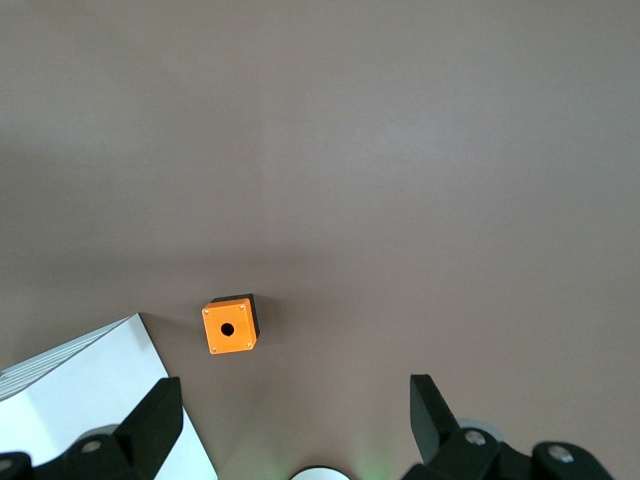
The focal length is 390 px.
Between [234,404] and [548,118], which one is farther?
[234,404]

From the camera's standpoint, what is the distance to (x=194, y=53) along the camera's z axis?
24.46 inches

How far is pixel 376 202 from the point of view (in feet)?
2.107

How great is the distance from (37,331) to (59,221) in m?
0.211

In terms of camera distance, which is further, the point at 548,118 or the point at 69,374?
the point at 548,118

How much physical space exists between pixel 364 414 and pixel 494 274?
1.108 feet

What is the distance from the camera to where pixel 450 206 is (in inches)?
25.11

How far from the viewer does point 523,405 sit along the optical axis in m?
0.681

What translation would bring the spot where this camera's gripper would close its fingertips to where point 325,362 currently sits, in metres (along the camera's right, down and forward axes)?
(0.016, 0.155, 0.522)

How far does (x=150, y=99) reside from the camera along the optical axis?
63.5 centimetres

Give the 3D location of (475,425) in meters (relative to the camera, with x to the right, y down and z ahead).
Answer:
(0.275, 0.331, 0.690)

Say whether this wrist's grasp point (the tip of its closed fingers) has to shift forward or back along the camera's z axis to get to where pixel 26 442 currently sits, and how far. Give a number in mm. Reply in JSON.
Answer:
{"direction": "forward", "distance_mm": 247}

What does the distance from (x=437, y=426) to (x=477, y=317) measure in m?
0.600

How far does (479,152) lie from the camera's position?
624 mm

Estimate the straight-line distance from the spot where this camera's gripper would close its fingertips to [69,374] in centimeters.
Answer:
45.1

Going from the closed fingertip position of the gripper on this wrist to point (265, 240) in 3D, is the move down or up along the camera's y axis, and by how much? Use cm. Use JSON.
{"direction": "up", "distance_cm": 6.2}

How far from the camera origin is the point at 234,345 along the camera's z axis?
0.625m

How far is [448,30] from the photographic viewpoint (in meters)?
0.599

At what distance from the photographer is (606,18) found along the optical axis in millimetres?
588

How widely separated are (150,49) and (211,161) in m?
0.203

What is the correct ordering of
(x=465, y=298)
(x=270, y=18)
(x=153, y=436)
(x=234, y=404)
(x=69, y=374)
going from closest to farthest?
(x=153, y=436), (x=69, y=374), (x=270, y=18), (x=465, y=298), (x=234, y=404)

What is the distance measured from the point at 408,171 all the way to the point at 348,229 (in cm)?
13.7

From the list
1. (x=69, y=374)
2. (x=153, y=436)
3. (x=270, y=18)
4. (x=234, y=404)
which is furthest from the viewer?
(x=234, y=404)

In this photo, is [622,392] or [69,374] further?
[622,392]

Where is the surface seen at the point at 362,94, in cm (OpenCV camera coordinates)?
(6.4, -23.6, 61.9)

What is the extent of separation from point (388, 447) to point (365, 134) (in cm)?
55.8

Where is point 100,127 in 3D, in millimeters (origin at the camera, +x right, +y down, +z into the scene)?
(-373, -192, 645)
